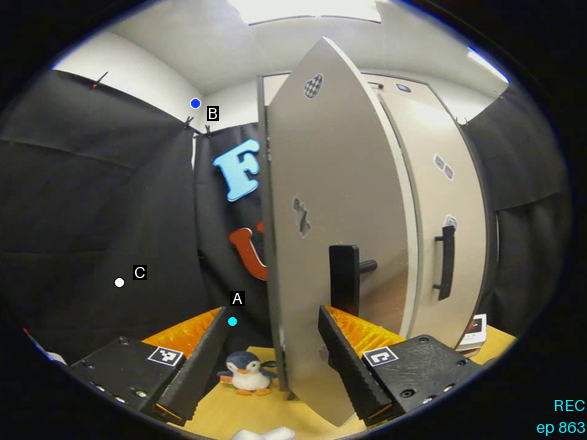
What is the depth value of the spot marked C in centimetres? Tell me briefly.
The depth is 44.8 centimetres.
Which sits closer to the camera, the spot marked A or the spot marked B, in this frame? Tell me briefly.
Closer: the spot marked A
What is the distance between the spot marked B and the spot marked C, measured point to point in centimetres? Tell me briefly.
That's roughly 158.1 centimetres.
